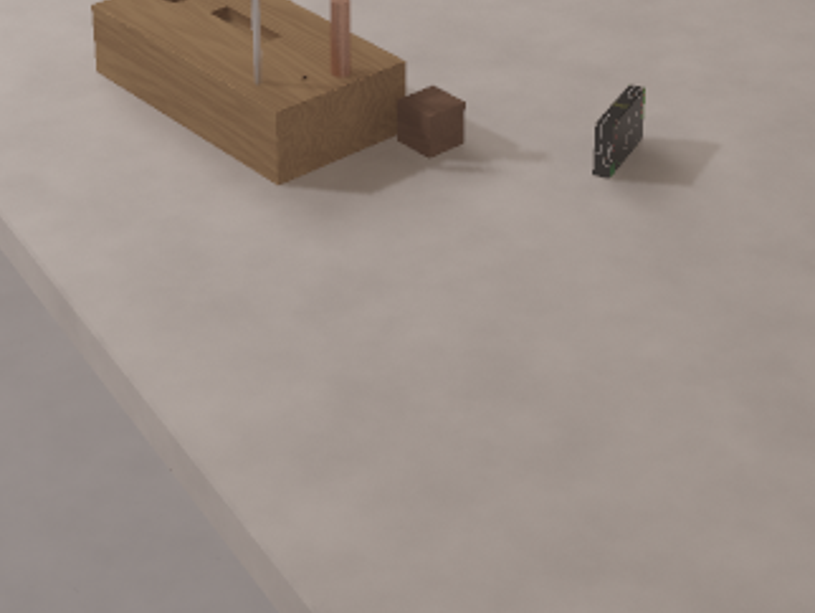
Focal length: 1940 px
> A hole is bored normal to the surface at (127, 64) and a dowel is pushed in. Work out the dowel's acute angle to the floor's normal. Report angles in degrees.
90 deg
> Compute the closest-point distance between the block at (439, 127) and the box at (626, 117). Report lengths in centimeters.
8.5 cm
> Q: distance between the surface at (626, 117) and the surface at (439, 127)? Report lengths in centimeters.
11.3 cm
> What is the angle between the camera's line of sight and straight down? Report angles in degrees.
56 deg
